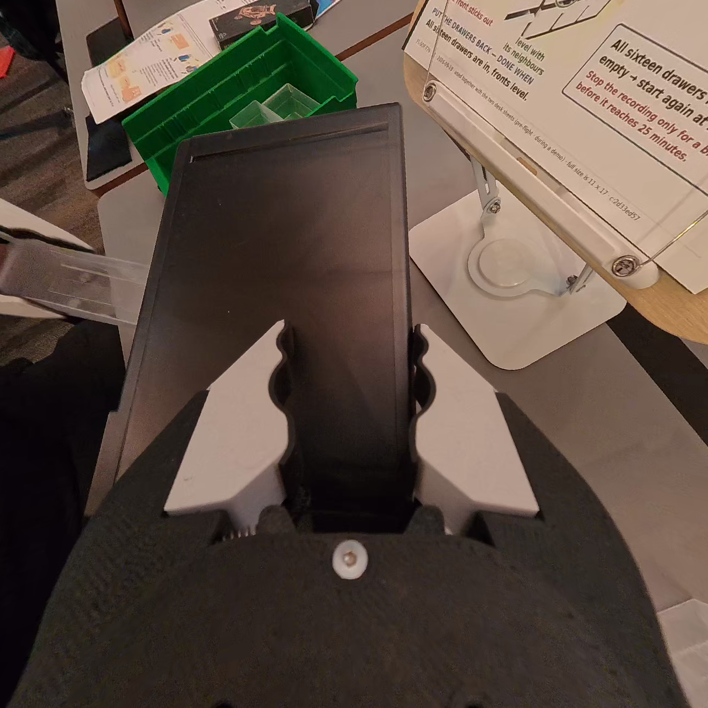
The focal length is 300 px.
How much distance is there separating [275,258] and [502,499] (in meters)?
0.155

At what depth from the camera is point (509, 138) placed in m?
0.207

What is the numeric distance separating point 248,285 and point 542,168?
205 mm

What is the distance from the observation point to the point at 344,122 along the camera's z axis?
0.186 metres

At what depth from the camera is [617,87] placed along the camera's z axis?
0.550 ft

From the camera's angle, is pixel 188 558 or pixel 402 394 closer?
pixel 188 558

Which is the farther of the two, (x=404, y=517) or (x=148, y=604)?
(x=404, y=517)

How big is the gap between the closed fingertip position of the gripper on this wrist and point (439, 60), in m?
0.239

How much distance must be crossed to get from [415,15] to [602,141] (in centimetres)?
19.5

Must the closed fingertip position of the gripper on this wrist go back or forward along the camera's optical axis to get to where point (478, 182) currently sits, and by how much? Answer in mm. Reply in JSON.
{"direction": "forward", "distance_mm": 167}

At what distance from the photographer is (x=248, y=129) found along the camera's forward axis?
0.199 meters

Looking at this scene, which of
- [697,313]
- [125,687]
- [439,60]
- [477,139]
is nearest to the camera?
[125,687]

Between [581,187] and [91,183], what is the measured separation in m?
0.769

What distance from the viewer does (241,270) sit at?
0.557 ft

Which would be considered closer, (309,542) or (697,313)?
(309,542)

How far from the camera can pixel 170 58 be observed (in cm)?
56.4

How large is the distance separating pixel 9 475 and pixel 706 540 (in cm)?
70.3

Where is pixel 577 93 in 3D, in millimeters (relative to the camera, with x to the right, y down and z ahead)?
(135, -158, 180)

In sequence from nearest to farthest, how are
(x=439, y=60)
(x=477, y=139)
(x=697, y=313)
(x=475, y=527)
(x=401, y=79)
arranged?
(x=475, y=527) → (x=697, y=313) → (x=477, y=139) → (x=439, y=60) → (x=401, y=79)

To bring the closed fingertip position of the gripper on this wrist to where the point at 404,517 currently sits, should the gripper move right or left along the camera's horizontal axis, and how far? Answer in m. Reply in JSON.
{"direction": "right", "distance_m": 0.020}

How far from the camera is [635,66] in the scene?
0.162m

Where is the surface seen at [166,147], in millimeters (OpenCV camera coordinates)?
(-299, -329, 472)

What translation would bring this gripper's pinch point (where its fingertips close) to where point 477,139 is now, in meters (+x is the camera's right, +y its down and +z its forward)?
(0.087, -0.137, 0.058)

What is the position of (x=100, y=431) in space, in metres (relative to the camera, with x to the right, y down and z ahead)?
(-0.349, 0.107, 0.408)

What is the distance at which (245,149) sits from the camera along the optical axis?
0.196 metres

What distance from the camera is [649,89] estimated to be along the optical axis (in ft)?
0.521

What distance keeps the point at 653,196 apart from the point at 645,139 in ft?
0.103
